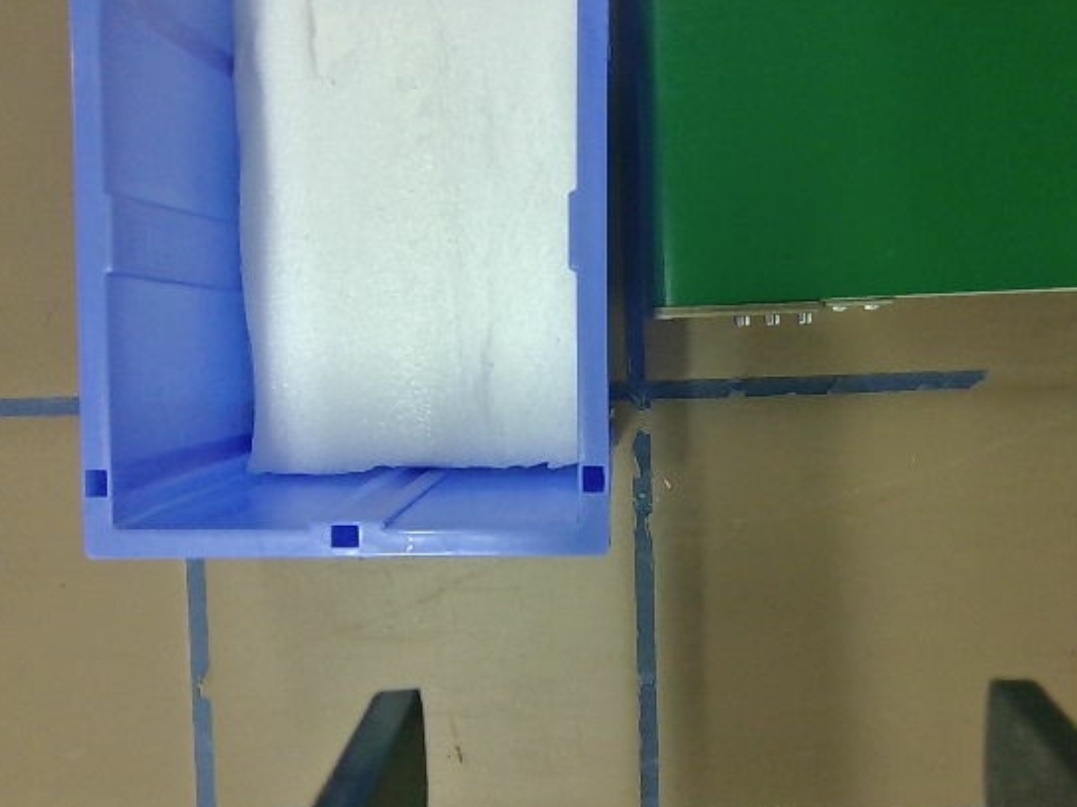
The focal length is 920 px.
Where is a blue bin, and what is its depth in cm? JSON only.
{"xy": [165, 345], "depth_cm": 39.1}
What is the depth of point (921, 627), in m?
0.496
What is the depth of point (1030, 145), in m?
0.413
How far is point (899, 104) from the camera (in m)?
0.411
